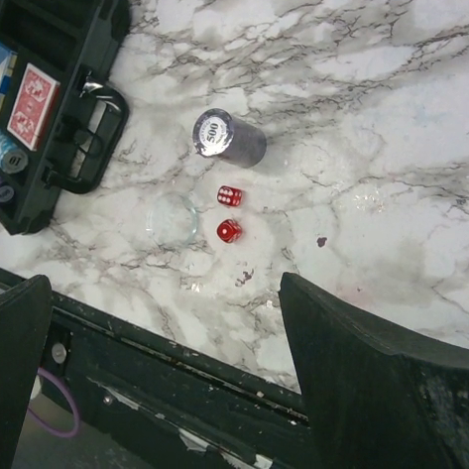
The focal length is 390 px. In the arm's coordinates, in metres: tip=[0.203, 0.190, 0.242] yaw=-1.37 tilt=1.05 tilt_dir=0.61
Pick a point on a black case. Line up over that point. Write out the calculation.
Black case: pixel (70, 35)
Spot straight below the gripper: (330, 264)
Gap right in the image ≈ -0.265 m
Gap up in the image ≈ 0.269 m
Image right, in the arm's axes = (cos(yaw), sin(yaw)) = (cos(-1.37), sin(-1.37)) = (0.199, -0.980)
Image up, in the arm's axes = (-sin(yaw), cos(yaw)) = (0.980, 0.199)
Move = gap right · image right + gap up · image up = -0.265 · (0.199, -0.980) + 0.269 · (0.980, 0.199) = (0.211, 0.313) m
Target = tip + move = (0.203, 0.190) + (0.211, 0.313) = (0.414, 0.503) m
Distance to move = √(0.211² + 0.313²) = 0.377 m
Lined up to begin with (within 0.02 m)? 0.377 ≥ 0.02, so no
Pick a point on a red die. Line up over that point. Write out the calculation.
Red die: pixel (229, 196)
Spot straight below the gripper: (330, 264)
Gap right in the image ≈ -0.086 m
Gap up in the image ≈ 0.065 m
Image right, in the arm's axes = (cos(yaw), sin(yaw)) = (cos(-1.37), sin(-1.37)) = (0.199, -0.980)
Image up, in the arm's axes = (-sin(yaw), cos(yaw)) = (0.980, 0.199)
Move = gap right · image right + gap up · image up = -0.086 · (0.199, -0.980) + 0.065 · (0.980, 0.199) = (0.047, 0.097) m
Target = tip + move = (0.203, 0.190) + (0.047, 0.097) = (0.250, 0.287) m
Distance to move = √(0.047² + 0.097²) = 0.108 m
Lined up to begin with (within 0.02 m)? 0.108 ≥ 0.02, so no
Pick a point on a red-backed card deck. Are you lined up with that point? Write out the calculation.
Red-backed card deck: pixel (37, 91)
Spot straight below the gripper: (330, 264)
Gap right in the image ≈ -0.319 m
Gap up in the image ≈ 0.214 m
Image right, in the arm's axes = (cos(yaw), sin(yaw)) = (cos(-1.37), sin(-1.37)) = (0.199, -0.980)
Image up, in the arm's axes = (-sin(yaw), cos(yaw)) = (0.980, 0.199)
Move = gap right · image right + gap up · image up = -0.319 · (0.199, -0.980) + 0.214 · (0.980, 0.199) = (0.146, 0.355) m
Target = tip + move = (0.203, 0.190) + (0.146, 0.355) = (0.349, 0.545) m
Distance to move = √(0.146² + 0.355²) = 0.384 m
Lined up (within 0.02 m)? 0.384 ≥ 0.02, so no
